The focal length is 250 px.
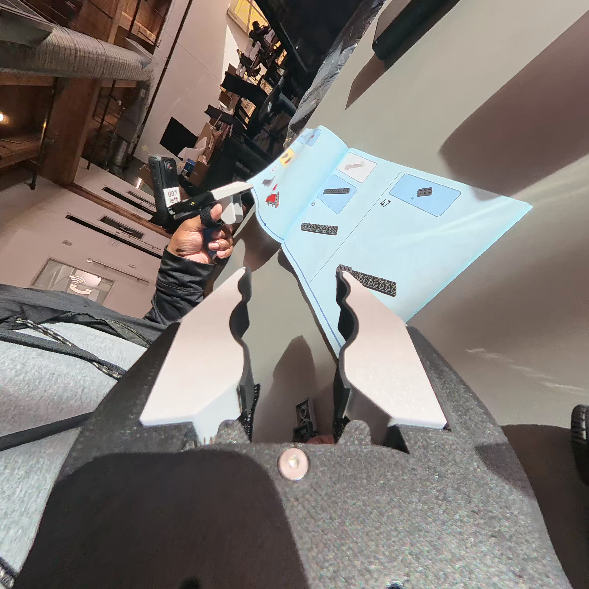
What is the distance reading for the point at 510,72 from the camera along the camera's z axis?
14.7cm

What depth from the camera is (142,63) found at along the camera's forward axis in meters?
4.875

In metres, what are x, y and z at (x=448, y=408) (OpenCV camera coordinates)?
(0.041, 0.031, 0.066)

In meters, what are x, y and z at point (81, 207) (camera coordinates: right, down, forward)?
(-4.271, -1.746, 4.962)

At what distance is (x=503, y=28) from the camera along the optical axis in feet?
0.535

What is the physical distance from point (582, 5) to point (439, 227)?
0.420 ft

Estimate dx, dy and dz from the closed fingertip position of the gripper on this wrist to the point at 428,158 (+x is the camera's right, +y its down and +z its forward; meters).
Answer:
(0.095, -0.080, 0.019)

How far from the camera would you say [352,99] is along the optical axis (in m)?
0.308

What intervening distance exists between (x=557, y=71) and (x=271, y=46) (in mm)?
4149

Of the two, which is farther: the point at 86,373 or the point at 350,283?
the point at 86,373

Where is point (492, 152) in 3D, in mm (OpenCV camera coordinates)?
(110, -79, 137)

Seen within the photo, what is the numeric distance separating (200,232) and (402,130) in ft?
1.118

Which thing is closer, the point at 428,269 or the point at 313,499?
the point at 313,499

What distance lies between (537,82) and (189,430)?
0.225 m

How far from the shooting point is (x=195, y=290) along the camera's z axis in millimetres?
457

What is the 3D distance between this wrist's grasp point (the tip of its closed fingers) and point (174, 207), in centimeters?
34.8

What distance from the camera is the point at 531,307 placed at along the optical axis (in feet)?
0.324

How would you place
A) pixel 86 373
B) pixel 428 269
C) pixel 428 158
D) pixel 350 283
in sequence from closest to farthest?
pixel 350 283
pixel 428 269
pixel 428 158
pixel 86 373

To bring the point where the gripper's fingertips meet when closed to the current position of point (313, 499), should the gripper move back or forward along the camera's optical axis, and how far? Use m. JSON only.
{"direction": "back", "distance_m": 0.107}

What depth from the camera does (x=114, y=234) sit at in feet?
16.305

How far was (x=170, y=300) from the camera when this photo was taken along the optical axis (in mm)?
456

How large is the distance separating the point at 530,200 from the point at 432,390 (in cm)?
10.8

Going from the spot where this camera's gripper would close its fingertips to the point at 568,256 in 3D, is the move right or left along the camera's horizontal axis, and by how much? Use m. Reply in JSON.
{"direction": "right", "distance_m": 0.108}

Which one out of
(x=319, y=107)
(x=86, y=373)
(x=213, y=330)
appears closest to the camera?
(x=213, y=330)

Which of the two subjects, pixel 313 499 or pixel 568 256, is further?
pixel 568 256

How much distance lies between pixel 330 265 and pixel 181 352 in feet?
0.514

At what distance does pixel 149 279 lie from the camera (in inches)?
184.13
